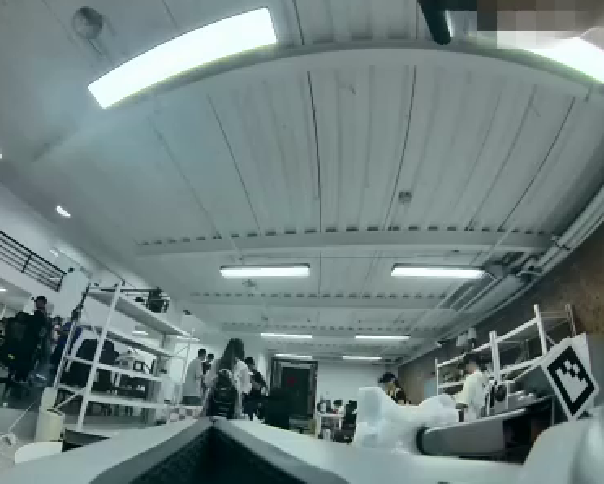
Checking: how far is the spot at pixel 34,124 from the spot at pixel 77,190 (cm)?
About 98 cm, straight-line.

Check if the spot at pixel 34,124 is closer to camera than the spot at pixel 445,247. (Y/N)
Y

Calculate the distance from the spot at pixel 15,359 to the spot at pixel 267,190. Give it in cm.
The distance is about 401 cm.

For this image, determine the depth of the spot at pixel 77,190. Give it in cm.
218 cm from the camera.

